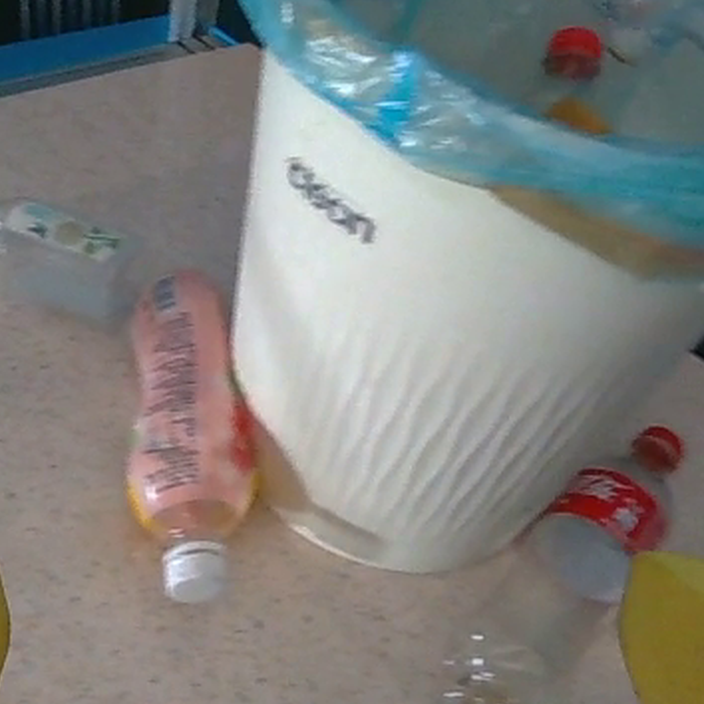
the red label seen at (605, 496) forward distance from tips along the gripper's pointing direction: 11.2 in
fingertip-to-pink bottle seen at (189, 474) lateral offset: left: 2.3 in
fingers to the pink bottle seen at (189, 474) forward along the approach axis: 9.8 in
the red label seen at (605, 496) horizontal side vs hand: right
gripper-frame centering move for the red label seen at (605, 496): right: 6.8 in, down: 8.8 in
